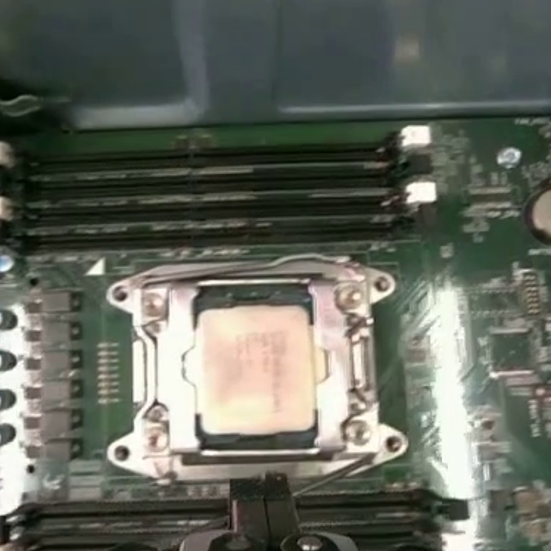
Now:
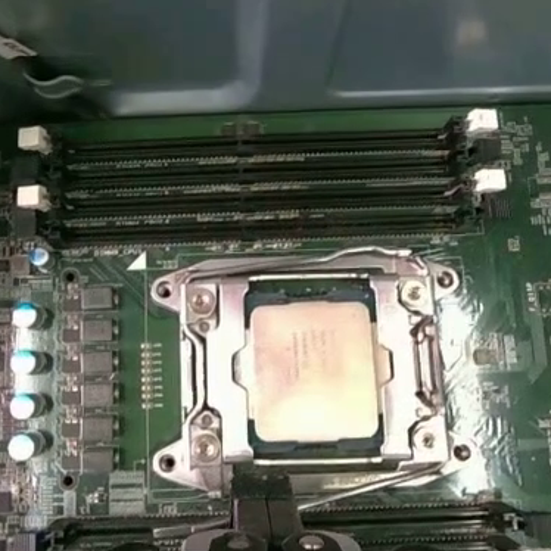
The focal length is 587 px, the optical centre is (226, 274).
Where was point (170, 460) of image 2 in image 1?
[124, 450]
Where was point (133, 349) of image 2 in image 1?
[91, 349]
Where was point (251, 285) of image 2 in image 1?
[200, 289]
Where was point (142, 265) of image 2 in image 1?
[99, 271]
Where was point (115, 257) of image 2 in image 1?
[75, 263]
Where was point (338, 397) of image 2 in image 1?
[277, 393]
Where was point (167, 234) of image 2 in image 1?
[123, 242]
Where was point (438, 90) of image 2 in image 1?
[377, 106]
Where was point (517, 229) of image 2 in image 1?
[451, 236]
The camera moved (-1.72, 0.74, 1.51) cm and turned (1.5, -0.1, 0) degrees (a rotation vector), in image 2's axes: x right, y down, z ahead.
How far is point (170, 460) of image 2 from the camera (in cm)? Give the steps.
In image 1: (124, 450)
Lens distortion: small
With the camera's turn undone = (124, 450) rotated by (-1.5, 0.1, 0) degrees = (124, 467)
Parallax in x = 124 - 170 = -46 px
Pixels from centre = 124 - 226 = -102 px
Depth = (focal length × move right - pixels from centre × move ahead) / parallax = (587 × (-1.72) - (-102) × 1.51) / (-46) = (-1009.64 - (-154.02)) / (-46) = -855.62 / (-46) = 18.6 cm
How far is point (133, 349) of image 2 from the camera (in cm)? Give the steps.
In image 1: (91, 349)
Lens distortion: small
With the camera's turn undone = (91, 349) rotated by (-1.5, 0.1, 0) degrees = (92, 365)
Parallax in x = 92 - 133 = -41 px
Pixels from centre = 92 - 226 = -134 px
Depth = (focal length × move right - pixels from centre × move ahead) / parallax = (587 × (-1.72) - (-134) × 1.51) / (-41) = (-1009.64 - (-202.34)) / (-41) = -807.3 / (-41) = 19.7 cm
